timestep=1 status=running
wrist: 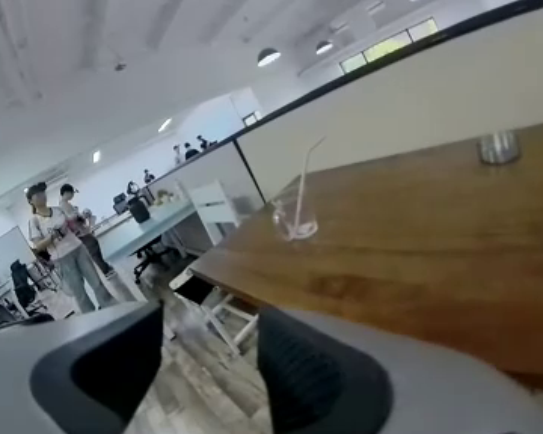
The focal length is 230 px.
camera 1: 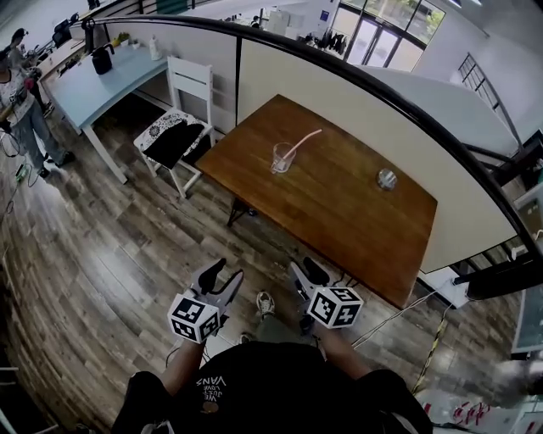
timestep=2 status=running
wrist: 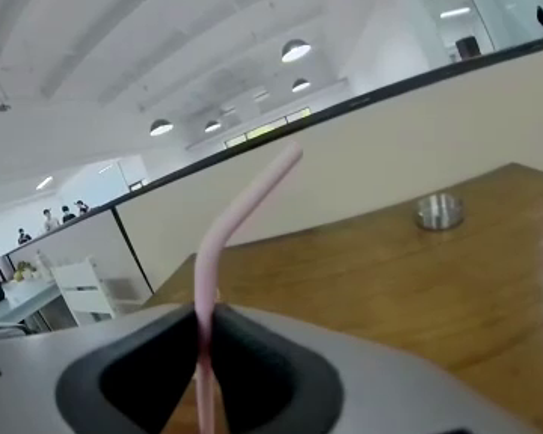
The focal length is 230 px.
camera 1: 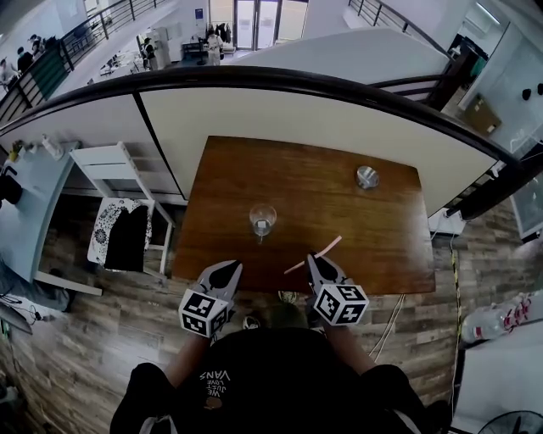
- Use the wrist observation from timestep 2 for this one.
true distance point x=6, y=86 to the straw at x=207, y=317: 455.4 centimeters
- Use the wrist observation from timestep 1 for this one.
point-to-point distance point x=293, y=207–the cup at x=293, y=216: 1.9 centimeters
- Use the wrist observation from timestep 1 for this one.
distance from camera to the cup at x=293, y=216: 49.9 centimeters
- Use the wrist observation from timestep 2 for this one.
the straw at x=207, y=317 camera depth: 9.9 centimeters
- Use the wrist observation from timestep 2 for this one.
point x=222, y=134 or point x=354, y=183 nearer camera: point x=354, y=183
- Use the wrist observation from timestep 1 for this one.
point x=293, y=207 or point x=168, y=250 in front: point x=293, y=207
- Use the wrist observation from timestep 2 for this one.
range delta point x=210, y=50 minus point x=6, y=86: 214.5 centimeters
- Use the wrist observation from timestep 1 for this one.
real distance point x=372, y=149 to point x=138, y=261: 318.9 centimeters
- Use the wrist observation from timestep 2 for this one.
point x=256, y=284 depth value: 47.2 centimeters
